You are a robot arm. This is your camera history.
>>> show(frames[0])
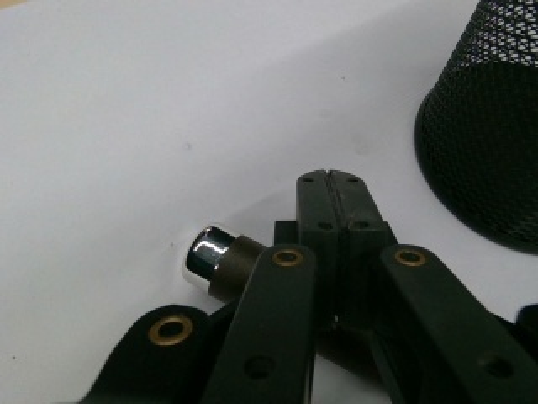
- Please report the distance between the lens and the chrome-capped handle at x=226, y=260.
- 9.7 centimeters
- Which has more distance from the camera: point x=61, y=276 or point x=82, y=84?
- Point x=82, y=84
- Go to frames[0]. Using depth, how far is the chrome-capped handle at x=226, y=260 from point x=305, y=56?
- 10.2 centimeters
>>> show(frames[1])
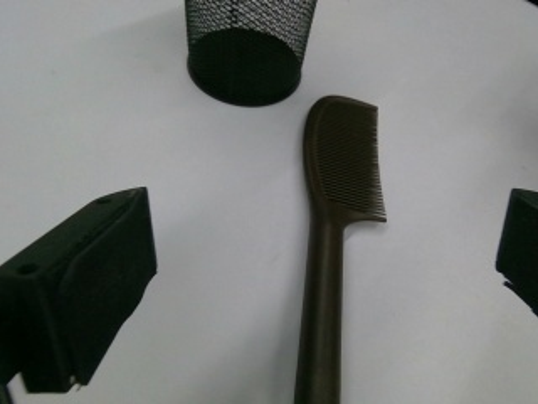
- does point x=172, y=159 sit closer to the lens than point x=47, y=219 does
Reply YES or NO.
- NO
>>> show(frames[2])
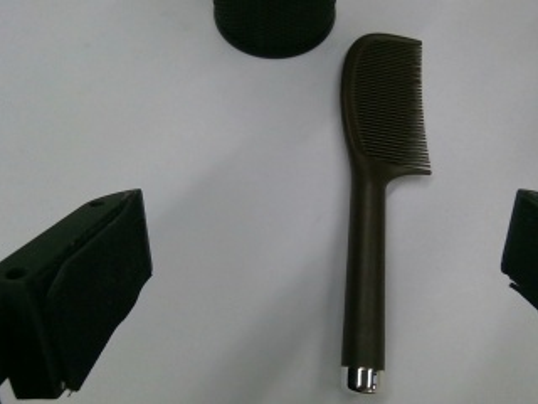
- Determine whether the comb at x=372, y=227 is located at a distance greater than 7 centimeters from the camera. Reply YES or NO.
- YES
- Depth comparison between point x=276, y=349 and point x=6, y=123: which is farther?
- Point x=6, y=123
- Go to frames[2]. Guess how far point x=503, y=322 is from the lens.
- 17.2 centimeters
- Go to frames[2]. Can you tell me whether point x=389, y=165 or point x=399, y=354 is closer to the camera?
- Point x=399, y=354
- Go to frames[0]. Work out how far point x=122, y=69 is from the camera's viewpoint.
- 15.7 centimeters
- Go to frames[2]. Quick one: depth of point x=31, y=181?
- 21.2 centimeters
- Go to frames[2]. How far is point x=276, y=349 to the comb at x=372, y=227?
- 7.4 centimeters
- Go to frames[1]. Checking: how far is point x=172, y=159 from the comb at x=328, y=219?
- 9.9 centimeters
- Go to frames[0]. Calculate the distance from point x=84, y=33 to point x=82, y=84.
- 3.1 centimeters
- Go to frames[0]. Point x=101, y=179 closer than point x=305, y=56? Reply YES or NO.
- YES
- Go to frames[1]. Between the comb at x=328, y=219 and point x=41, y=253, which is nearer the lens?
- Point x=41, y=253
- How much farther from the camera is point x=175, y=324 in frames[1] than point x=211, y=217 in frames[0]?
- 4.5 centimeters
